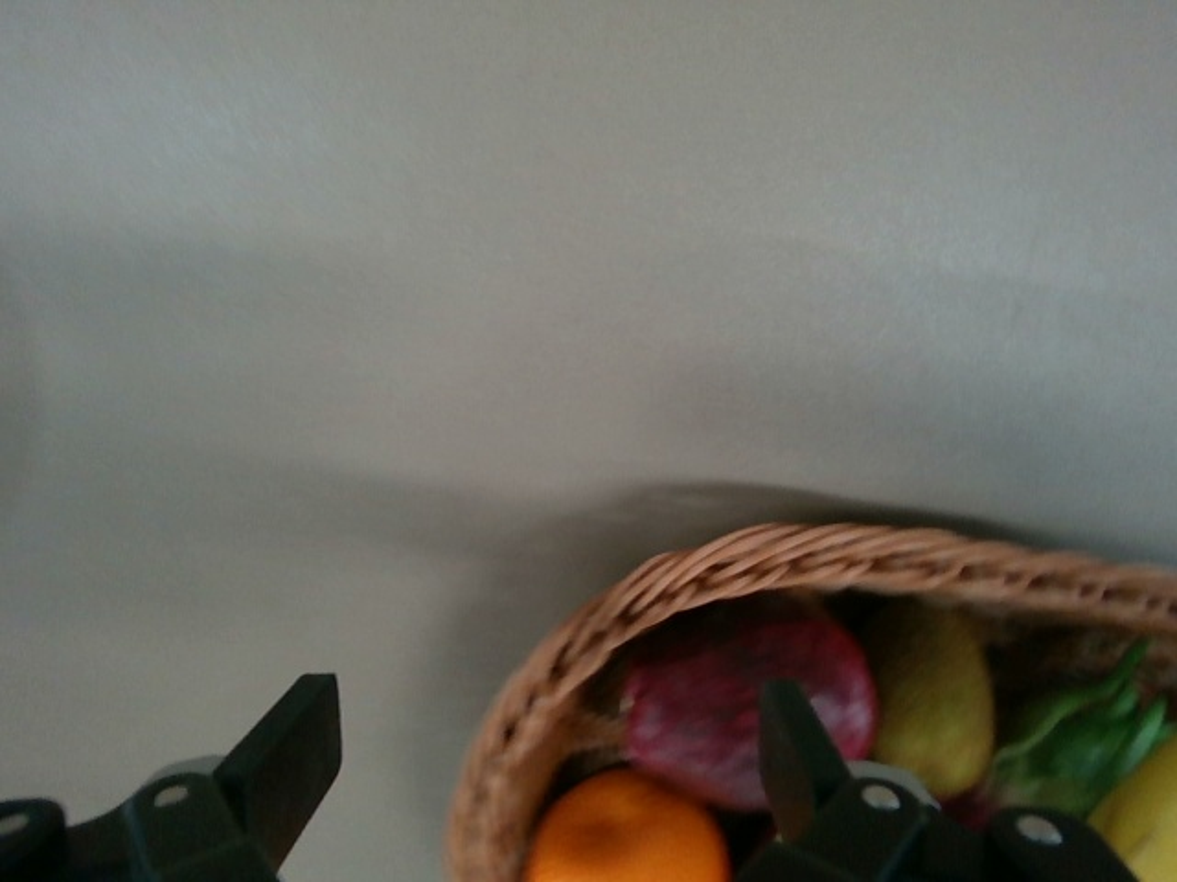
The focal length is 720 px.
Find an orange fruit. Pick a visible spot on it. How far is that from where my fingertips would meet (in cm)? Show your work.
Where the fingertips would meet: pixel (549, 718), depth ≈ 16.4 cm
Orange fruit: pixel (618, 827), depth ≈ 25.1 cm
Forward = object depth − fingertip depth = 25.1 − 16.4 = 8.7 cm
Right of the fingertips ≈ 1.9 cm
Down from the fingertips ≈ 7.2 cm
Distance = √(forward² + right² + down²) = √(8.7² + 1.9² + 7.2²) = 11.5 cm
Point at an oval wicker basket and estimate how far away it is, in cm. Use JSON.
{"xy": [534, 726], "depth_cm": 23.1}
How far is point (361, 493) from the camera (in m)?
0.28
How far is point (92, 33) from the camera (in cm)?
24.0
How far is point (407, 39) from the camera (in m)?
0.24
